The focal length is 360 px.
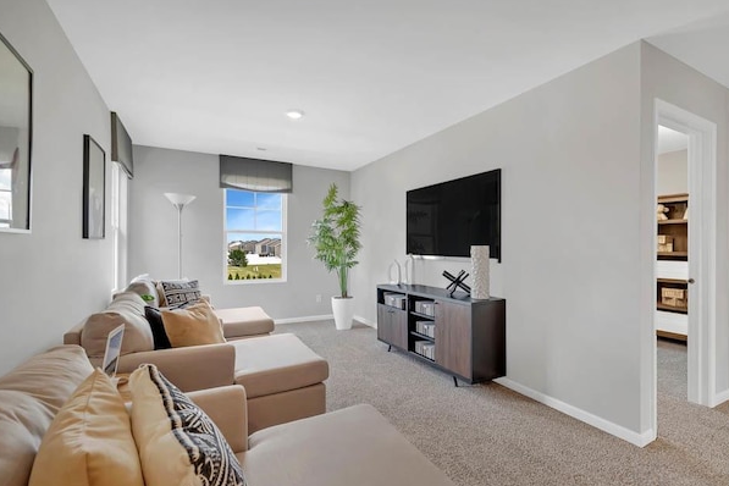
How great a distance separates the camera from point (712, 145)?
2601mm

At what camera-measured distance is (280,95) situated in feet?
9.92

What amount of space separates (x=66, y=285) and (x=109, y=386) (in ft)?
5.04

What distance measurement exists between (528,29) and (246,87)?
2055 mm

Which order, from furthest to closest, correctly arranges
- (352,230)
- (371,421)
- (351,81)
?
(352,230), (351,81), (371,421)

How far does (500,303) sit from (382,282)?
2.20 metres

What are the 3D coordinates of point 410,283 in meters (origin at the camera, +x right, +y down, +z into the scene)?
(0.58, 0.50, 4.37)

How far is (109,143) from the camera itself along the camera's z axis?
11.2ft

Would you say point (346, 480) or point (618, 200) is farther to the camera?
point (618, 200)

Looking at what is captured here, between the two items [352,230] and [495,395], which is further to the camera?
[352,230]

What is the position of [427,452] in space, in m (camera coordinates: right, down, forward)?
(0.38, 1.23, 2.08)

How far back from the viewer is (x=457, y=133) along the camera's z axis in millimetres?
3640

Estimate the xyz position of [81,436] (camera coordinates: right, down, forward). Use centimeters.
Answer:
(-59, 40, 76)

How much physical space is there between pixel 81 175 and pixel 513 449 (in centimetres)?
329

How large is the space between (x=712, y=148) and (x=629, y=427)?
2.14m

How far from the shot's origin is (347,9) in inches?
75.0

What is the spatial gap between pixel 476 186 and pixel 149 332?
2821 millimetres

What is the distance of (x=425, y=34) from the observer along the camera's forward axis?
2.12m

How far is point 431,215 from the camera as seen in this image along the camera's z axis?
395cm

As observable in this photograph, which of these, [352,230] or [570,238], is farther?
[352,230]

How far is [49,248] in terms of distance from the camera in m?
1.91

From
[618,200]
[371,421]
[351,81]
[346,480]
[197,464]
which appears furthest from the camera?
[351,81]

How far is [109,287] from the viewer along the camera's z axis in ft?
11.3
